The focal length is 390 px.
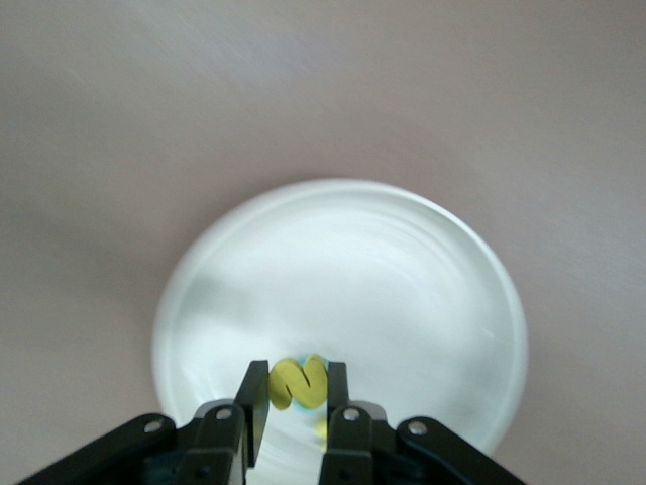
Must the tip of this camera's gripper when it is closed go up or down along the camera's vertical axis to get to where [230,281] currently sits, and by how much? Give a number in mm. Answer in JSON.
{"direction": "up", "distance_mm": 39}

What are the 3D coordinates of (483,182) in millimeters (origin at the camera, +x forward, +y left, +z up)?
(225, -92, 36)

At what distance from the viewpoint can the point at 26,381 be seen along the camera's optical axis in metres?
0.233

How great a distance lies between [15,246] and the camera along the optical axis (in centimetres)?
21.9

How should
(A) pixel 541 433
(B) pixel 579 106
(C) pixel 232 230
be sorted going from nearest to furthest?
(C) pixel 232 230 < (B) pixel 579 106 < (A) pixel 541 433

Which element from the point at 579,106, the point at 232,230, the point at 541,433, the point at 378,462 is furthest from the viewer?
the point at 541,433

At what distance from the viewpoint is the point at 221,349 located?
22.7 cm

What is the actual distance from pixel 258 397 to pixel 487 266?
5.48 inches

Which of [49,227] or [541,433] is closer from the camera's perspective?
[49,227]

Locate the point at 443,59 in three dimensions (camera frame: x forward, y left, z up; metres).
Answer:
(0.213, -0.065, 0.101)

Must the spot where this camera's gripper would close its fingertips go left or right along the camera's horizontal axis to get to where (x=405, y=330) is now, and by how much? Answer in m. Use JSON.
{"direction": "right", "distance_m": 0.058}

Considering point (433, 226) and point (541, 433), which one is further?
point (541, 433)

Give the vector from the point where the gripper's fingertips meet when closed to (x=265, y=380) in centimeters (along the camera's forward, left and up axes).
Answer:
(-0.8, 1.3, 0.5)

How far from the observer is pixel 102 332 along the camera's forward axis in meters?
0.230

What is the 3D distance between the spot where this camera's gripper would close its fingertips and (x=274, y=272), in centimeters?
7.3

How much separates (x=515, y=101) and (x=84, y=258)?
260 millimetres

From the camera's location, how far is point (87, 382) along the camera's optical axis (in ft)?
0.771

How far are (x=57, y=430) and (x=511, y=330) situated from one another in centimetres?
27.9

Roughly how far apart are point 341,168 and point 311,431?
6.31 inches

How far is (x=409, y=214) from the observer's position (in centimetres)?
21.0

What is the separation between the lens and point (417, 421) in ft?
0.362

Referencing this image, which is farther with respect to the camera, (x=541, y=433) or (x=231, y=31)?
(x=541, y=433)

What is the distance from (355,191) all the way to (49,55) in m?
0.176

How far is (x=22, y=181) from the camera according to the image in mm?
213

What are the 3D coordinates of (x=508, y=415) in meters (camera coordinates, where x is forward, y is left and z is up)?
(0.252, -0.119, -0.112)

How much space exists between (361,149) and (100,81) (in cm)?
14.5

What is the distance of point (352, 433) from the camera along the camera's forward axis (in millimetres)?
109
